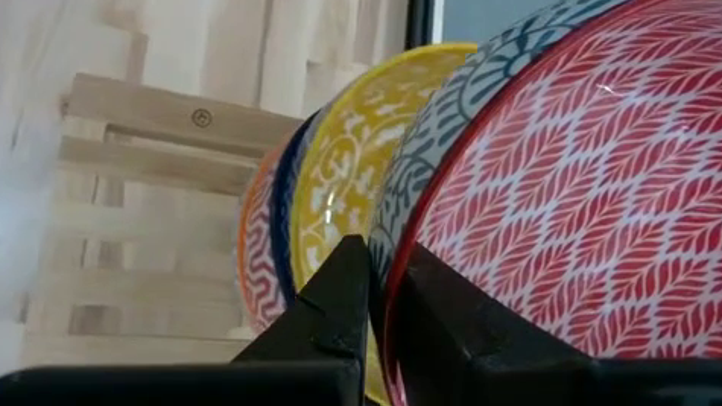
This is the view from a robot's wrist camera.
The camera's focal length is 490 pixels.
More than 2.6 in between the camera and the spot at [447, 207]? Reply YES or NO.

YES

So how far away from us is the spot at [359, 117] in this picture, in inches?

That's 6.9 in.

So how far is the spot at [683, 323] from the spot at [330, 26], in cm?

About 39.3 cm.

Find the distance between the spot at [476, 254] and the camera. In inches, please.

Around 5.5 in.

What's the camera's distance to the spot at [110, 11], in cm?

Roughly 37.6 cm from the viewpoint.

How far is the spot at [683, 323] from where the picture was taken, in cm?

Its depth is about 15.7 cm.

